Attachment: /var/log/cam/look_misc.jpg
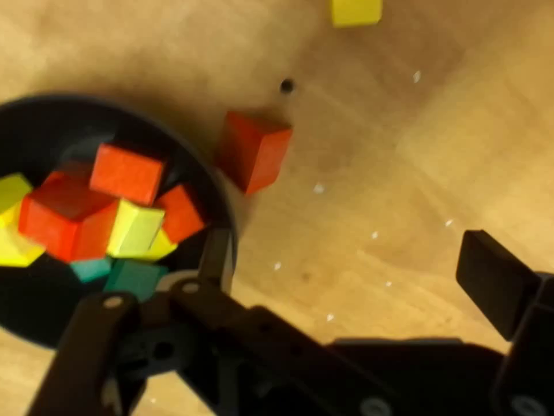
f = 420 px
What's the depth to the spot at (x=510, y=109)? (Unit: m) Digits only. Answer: 0.297
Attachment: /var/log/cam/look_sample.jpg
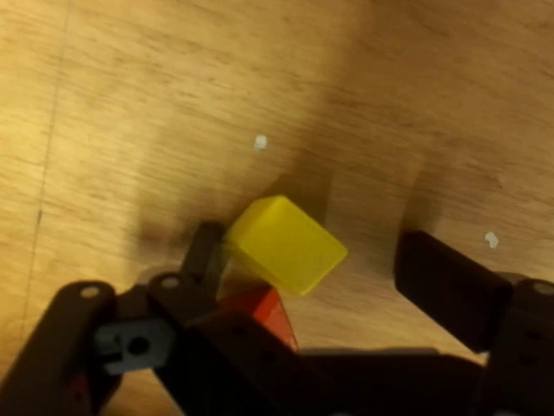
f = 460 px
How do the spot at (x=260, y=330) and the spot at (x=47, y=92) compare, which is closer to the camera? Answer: spot at (x=260, y=330)
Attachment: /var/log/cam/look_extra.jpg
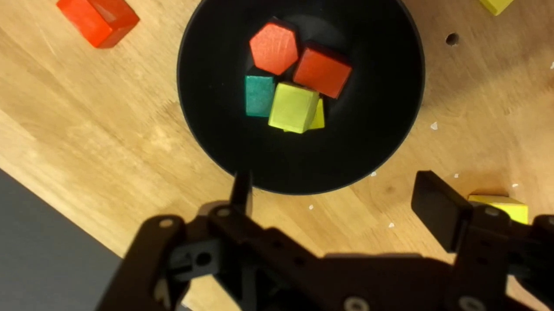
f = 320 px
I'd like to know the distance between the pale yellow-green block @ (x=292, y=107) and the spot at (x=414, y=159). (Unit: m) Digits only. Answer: 0.143
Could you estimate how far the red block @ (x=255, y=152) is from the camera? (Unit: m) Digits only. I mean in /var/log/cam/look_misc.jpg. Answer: 0.255
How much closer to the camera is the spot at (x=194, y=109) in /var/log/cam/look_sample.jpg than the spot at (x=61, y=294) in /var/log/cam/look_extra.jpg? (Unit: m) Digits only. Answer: 0.488
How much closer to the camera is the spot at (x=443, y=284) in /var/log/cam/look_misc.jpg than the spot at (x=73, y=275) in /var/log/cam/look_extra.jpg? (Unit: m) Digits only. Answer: 0.265
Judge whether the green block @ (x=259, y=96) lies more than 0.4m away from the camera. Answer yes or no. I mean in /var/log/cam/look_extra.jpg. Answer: no
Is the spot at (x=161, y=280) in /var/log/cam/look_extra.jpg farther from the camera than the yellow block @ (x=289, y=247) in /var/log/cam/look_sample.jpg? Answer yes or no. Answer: no
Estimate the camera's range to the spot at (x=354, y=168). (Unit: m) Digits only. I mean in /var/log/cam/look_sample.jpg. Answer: 0.150
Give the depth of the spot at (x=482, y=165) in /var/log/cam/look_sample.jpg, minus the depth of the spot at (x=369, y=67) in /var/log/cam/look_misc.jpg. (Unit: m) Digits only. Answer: -0.125
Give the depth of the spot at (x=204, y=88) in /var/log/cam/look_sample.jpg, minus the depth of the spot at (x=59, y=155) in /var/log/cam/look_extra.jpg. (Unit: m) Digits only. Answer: -0.210
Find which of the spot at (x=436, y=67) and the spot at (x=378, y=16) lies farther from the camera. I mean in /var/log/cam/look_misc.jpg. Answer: spot at (x=436, y=67)
